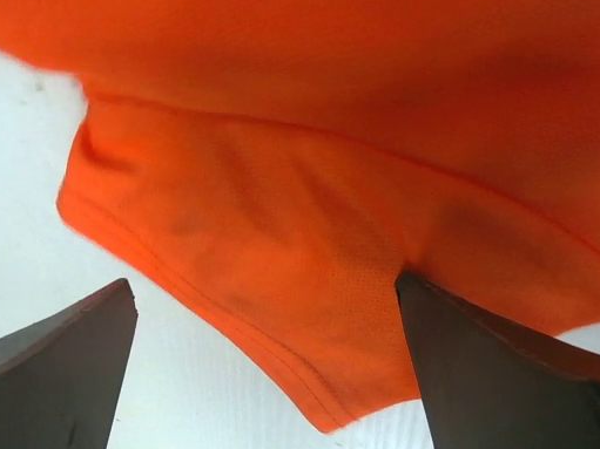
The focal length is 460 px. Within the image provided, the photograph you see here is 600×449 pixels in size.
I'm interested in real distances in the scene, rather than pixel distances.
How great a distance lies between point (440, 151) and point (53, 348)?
110 mm

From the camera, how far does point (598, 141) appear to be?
0.118 metres

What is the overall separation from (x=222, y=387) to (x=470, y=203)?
5.90 inches

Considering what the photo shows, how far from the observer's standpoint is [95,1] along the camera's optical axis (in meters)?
0.140

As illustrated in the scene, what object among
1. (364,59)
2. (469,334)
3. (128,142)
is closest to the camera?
(469,334)

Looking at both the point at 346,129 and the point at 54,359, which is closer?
the point at 54,359

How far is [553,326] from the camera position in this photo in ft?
0.462

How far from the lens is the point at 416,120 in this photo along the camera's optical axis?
0.131 metres

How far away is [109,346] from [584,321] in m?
0.137

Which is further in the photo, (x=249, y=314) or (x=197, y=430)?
(x=197, y=430)

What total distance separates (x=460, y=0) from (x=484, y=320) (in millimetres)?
77

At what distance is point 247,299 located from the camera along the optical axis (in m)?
0.172

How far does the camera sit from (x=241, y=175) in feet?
0.502

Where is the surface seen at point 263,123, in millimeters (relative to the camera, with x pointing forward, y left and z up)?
(145, 12, 32)

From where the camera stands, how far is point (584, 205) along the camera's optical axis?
0.415 ft

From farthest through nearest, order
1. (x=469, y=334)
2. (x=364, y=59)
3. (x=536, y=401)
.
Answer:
(x=364, y=59) > (x=469, y=334) > (x=536, y=401)

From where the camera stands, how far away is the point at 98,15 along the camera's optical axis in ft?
0.465

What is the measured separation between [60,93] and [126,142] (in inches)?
1.67

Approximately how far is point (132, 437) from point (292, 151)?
22.1 cm

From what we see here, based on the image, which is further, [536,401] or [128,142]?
[128,142]

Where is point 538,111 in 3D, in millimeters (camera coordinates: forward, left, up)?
(120, -61, 29)

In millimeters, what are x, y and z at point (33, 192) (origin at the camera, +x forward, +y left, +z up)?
(206, 125, 15)

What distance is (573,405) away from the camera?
6.7 centimetres
